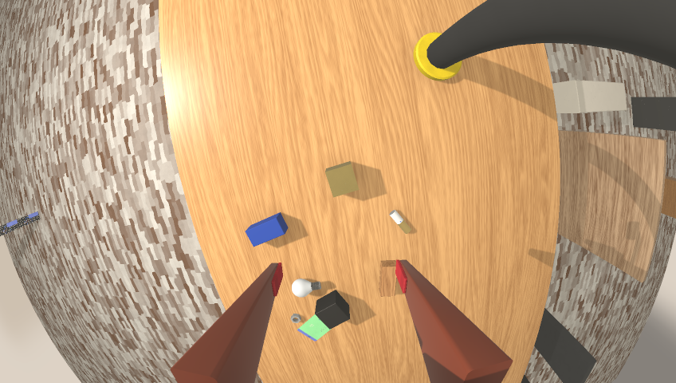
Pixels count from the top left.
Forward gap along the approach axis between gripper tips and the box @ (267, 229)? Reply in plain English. 27.6 centimetres from the fingertips.
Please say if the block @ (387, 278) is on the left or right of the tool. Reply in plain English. Pretty sure it's right.
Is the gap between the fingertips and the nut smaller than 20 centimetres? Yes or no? No
